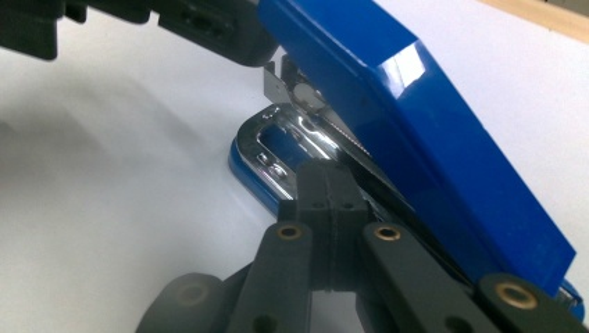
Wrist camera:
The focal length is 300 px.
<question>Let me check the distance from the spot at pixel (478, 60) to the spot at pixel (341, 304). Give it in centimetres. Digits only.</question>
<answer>17.2</answer>
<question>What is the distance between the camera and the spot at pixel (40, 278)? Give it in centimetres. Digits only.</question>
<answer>10.4</answer>
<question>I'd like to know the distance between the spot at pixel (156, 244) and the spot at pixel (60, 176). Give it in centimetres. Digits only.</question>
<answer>5.7</answer>
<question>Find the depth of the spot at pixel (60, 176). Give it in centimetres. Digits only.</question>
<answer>12.8</answer>
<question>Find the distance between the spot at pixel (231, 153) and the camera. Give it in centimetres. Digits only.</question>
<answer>13.1</answer>
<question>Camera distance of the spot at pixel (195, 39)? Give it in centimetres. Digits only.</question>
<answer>9.8</answer>
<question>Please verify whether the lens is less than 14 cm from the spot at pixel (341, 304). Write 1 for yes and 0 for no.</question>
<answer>1</answer>
